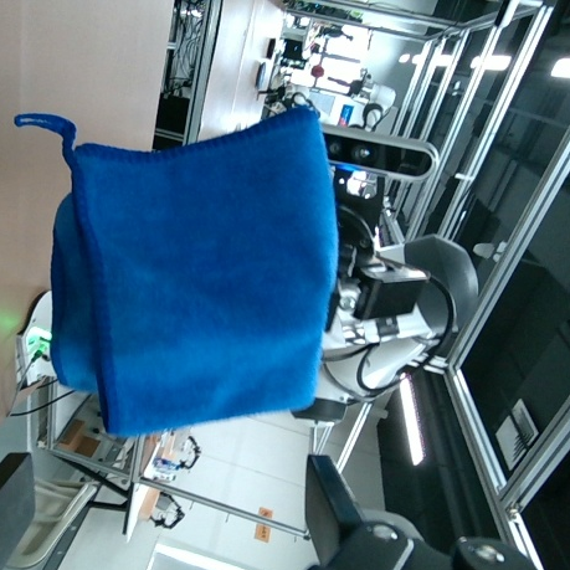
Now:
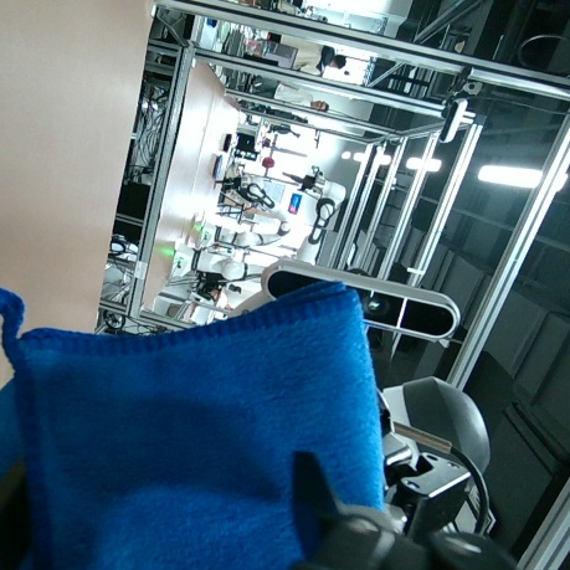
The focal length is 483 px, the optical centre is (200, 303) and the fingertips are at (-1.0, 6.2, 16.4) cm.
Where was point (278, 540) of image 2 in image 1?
[255, 282]
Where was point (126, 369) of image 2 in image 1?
[149, 172]
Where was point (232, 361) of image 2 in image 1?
[225, 165]
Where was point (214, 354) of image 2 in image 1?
[212, 160]
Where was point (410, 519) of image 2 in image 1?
[367, 298]
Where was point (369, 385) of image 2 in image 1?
[325, 180]
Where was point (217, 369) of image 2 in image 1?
[214, 171]
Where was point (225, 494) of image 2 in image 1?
[219, 253]
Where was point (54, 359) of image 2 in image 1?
[97, 163]
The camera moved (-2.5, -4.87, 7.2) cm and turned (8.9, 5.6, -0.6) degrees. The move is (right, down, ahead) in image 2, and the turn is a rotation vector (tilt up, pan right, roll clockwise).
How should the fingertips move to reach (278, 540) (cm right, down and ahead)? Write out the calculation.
Match in image 1: (255, 282)
Lens distortion: small
Without the rotation = (255, 282) rotated by (-8.9, -5.6, 0.6) degrees = (207, 358)
Parallax in y = 358 - 540 = -182 px
Pixels from centre = 358 - 303 = 55 px
Depth = (focal length · move down - pixels from centre · move ahead) / parallax = (483 · (-4.87) - 55 · 7.2) / (-182) = (-2352.21 - 396) / (-182) = -2748.21 / (-182) = 15.1 cm
Right of the camera = (x - centre x) · depth / focal length = (278 - 200) · 15.1 / 483 = 2.4 cm
Down from the camera = (y - centre y) · depth / focal length = (540 - 303) · 15.1 / 483 = 7.4 cm
Offset = (right, down, depth) - fingertips = (2.4, 7.4, 15.1) - (-1.0, 6.2, 16.4) = (3.4, 1.2, -1.3) cm
Between the fingers? maybe
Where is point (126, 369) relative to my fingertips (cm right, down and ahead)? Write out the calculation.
Match in image 1: (149, 172)
Lens distortion: small
Without the rotation = (149, 172) rotated by (-8.9, -5.6, 0.6) degrees = (104, 248)
Parallax in y = 248 - 369 = -121 px
Pixels from centre = 248 - 303 = -55 px
Depth = (focal length · move down - pixels from centre · move ahead) / parallax = (483 · (-4.87) - (-55) · 7.2) / (-121) = (-2352.21 - (-396)) / (-121) = -1956.21 / (-121) = 16.2 cm
Right of the camera = (x - centre x) · depth / focal length = (126 - 200) · 16.2 / 483 = -2.5 cm
Down from the camera = (y - centre y) · depth / focal length = (369 - 303) · 16.2 / 483 = 2.2 cm
Offset = (right, down, depth) - fingertips = (-2.5, 2.2, 16.2) - (-1.0, 6.2, 16.4) = (-1.5, -4.0, -0.2) cm
Between the fingers? no
